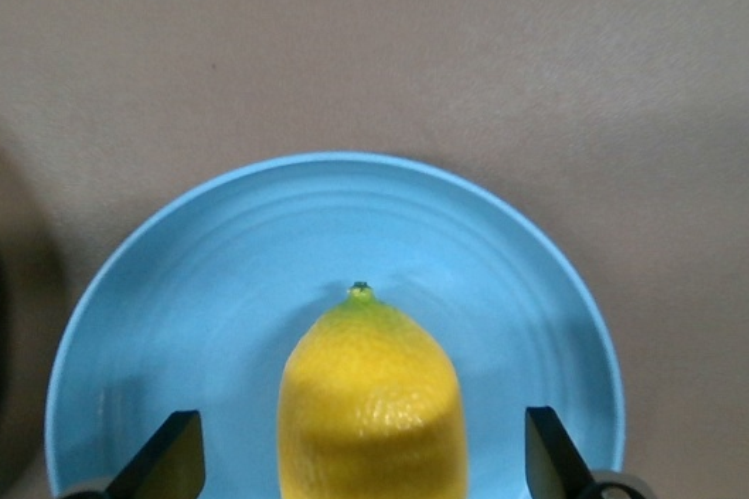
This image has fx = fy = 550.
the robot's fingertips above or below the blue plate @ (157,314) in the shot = below
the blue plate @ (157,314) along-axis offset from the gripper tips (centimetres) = 2.4
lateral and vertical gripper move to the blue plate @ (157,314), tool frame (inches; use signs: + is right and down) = -2.8, -1.0
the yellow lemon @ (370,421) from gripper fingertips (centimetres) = 1.9
